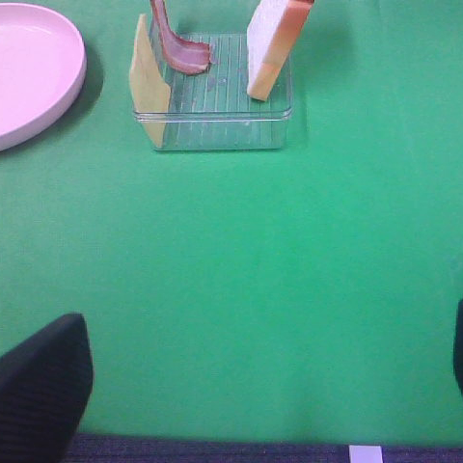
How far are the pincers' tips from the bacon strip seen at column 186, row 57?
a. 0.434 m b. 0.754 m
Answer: a. 0.434 m
